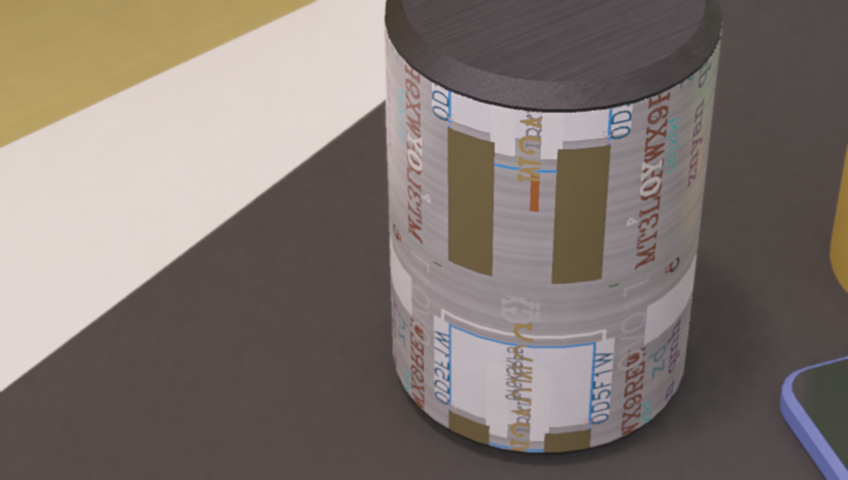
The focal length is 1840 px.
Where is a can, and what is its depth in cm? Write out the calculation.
Location: (545, 210)
Endpoints: (390, 227), (699, 227)
Apparent span = 699 − 390 = 309 px
Real span ≈ 7.1 cm
Depth = focal length × real span ÷ apparent span = 1840 × 7.1 ÷ 309 = 42.3 cm
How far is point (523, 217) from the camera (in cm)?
39.4
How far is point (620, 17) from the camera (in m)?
0.39
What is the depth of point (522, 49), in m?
0.39
